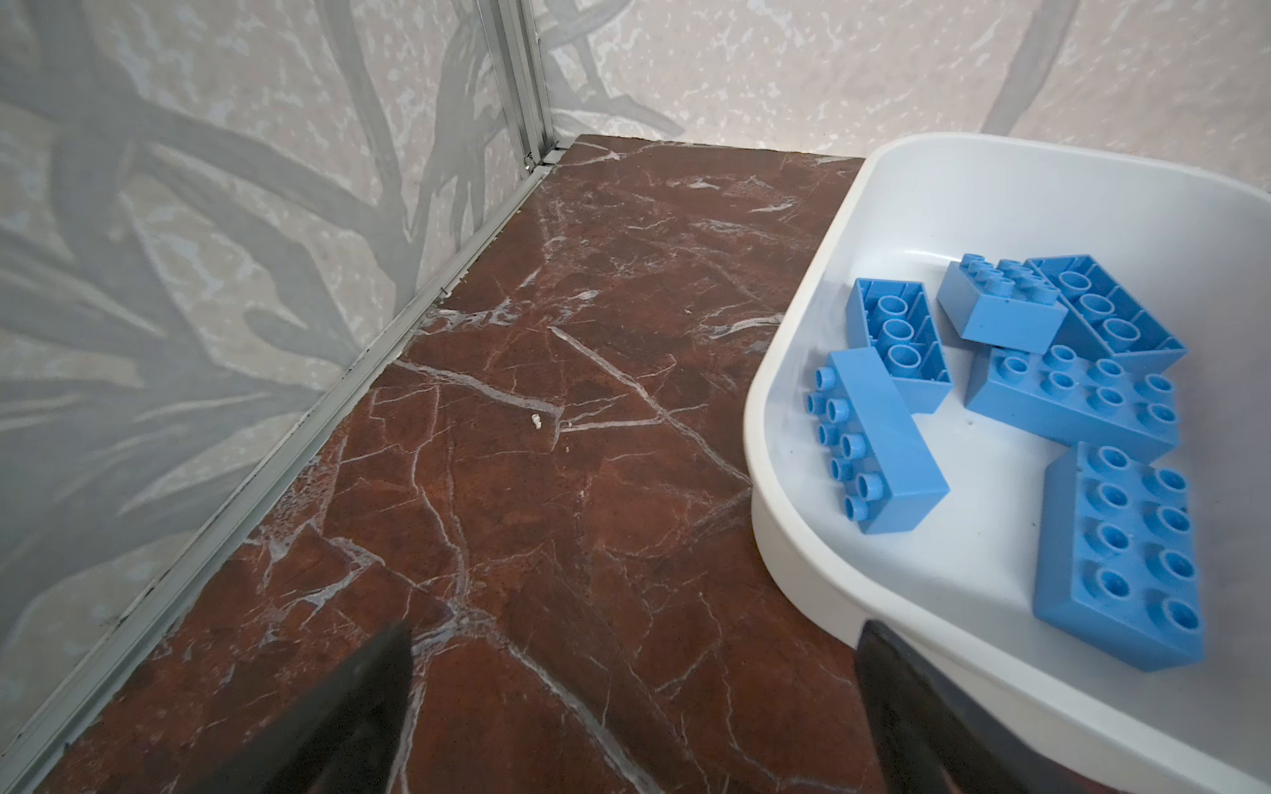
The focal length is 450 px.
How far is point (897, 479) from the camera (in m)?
0.154
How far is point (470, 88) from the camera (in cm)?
37.7
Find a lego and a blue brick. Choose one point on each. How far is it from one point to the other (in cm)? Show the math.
Lego: pixel (889, 309), depth ≈ 22.3 cm
Blue brick: pixel (1114, 591), depth ≈ 14.1 cm
Offset across the image ≈ 10.1 cm
Depth offset = 22.3 − 14.1 = 8.2 cm
Straight-line distance = √(offset across the image² + depth offset²) = √(10.1² + 8.2²) = 13.0 cm
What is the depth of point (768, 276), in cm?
27.2
